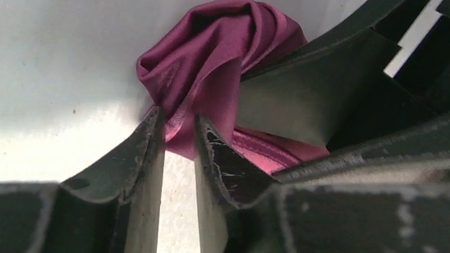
Relative to my fingers, the cloth at (234, 33) is on my right.
In the gripper's forward direction, the gap from the tips to the cloth at (234, 33) measures 3.1 centimetres.
